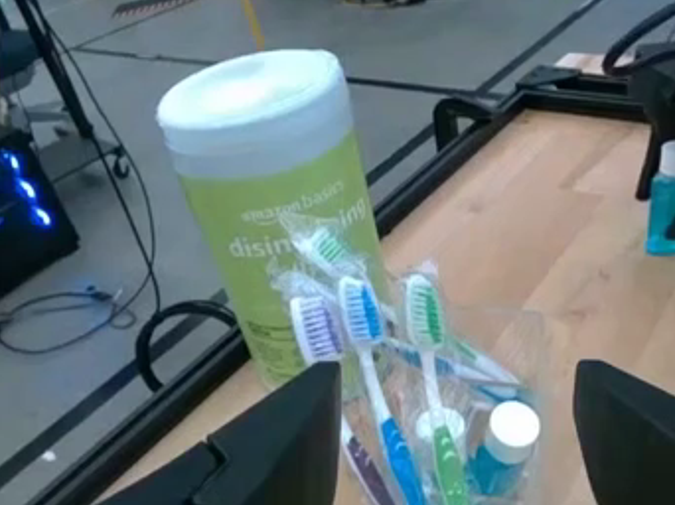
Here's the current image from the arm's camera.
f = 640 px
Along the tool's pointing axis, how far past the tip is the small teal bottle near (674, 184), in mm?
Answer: 369 mm.
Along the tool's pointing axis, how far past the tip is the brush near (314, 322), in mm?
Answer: 147 mm.
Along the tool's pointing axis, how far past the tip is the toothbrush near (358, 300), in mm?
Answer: 153 mm.
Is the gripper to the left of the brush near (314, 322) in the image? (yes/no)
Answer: No.
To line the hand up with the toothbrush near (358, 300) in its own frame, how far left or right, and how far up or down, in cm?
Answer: 2.7 cm left, 4.9 cm down.
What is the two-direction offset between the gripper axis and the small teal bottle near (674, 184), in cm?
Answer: 19.4 cm right, 4.5 cm down.
